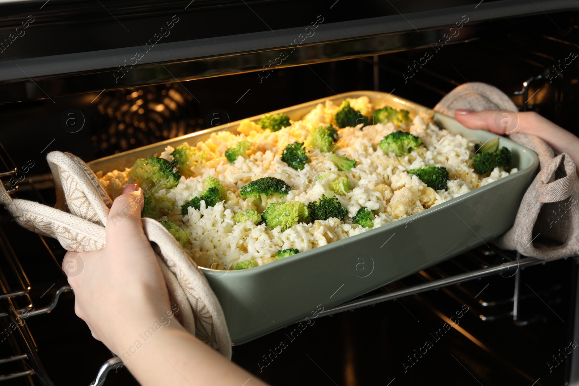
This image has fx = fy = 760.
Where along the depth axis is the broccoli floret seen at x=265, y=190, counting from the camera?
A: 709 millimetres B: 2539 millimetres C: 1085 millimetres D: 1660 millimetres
A
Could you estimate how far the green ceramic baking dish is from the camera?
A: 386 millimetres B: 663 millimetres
B
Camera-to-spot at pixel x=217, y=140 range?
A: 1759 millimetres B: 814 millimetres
B
